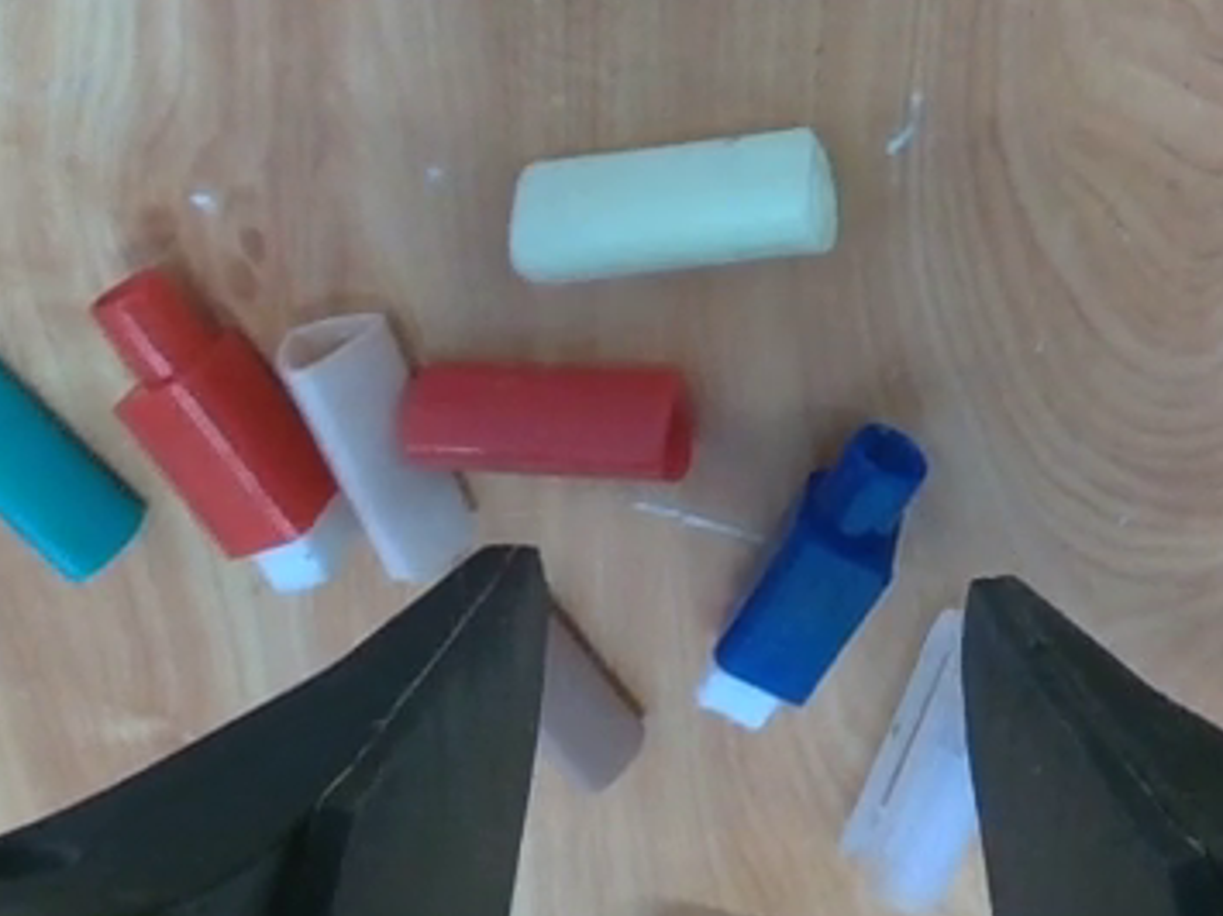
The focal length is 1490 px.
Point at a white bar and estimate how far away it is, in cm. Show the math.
Location: (701, 201)
Endpoints: (511, 227), (832, 187)
Apparent span = sqrt((832 - 511)**2 + (227 - 187)**2) = 323 px
Physical span ~ 3.1 cm
Depth = focal length * physical span / apparent span = 1490 * 3.1 / 323 = 14.3 cm
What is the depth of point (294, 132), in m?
0.156
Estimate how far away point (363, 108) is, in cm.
15.3
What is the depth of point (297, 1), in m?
0.148
